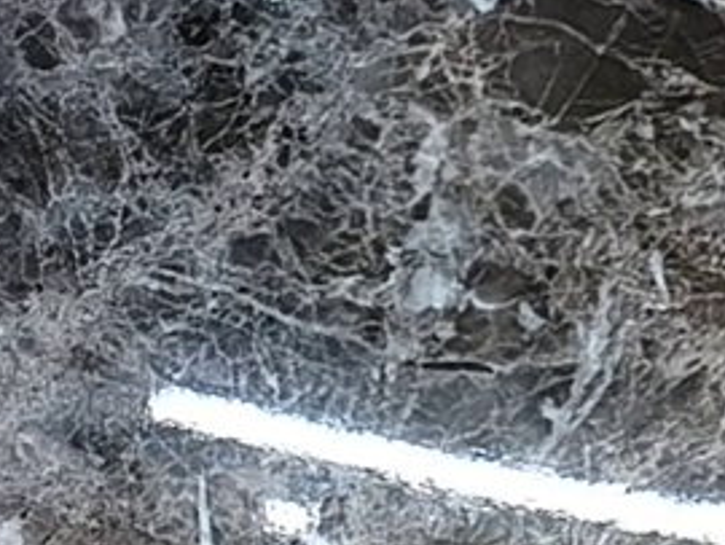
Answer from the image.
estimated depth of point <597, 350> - 0.20 metres.
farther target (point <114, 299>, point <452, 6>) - Point <114, 299>.
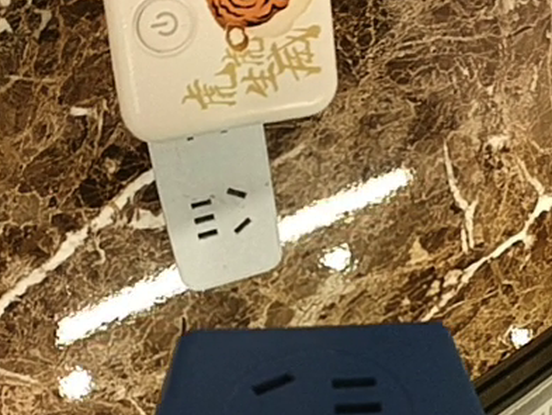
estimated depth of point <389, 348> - 0.09 metres.
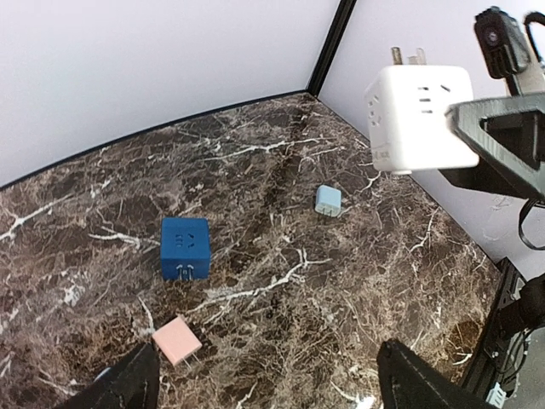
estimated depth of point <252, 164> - 0.54 metres.
